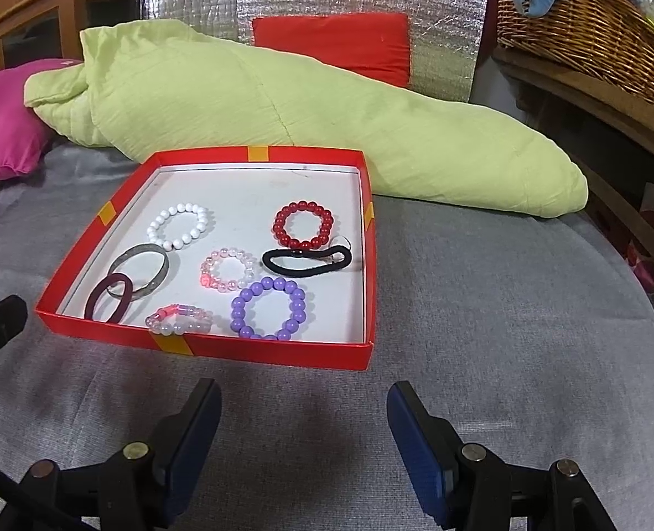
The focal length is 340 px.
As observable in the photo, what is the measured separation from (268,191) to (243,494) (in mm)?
293

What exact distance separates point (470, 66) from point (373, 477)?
989mm

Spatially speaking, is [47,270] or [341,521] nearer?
[341,521]

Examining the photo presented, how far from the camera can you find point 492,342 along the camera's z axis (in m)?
0.24

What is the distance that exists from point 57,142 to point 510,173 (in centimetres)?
70.7

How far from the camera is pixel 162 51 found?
0.36m

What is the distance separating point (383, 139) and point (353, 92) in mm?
74

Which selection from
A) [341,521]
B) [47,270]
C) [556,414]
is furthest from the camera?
[47,270]

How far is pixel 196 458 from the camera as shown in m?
0.08

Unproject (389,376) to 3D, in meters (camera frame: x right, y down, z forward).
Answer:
(0.042, 0.072, 0.213)

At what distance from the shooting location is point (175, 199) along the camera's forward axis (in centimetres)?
34.9

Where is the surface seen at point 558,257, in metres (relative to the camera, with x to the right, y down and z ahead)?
(0.286, -0.016, 0.351)

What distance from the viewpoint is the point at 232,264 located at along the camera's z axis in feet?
0.90

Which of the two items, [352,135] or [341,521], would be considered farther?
[352,135]

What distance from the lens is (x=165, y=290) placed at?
25.0 centimetres

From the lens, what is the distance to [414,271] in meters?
0.30

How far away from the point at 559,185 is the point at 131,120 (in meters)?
0.56

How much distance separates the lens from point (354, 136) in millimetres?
381

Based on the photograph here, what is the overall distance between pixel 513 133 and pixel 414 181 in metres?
0.17

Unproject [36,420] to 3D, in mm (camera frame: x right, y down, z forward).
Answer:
(-198, 101, 150)

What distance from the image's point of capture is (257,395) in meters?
0.19

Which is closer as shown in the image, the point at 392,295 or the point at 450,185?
the point at 392,295

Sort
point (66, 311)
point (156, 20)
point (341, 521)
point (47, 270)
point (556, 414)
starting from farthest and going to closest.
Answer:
point (156, 20)
point (47, 270)
point (66, 311)
point (556, 414)
point (341, 521)
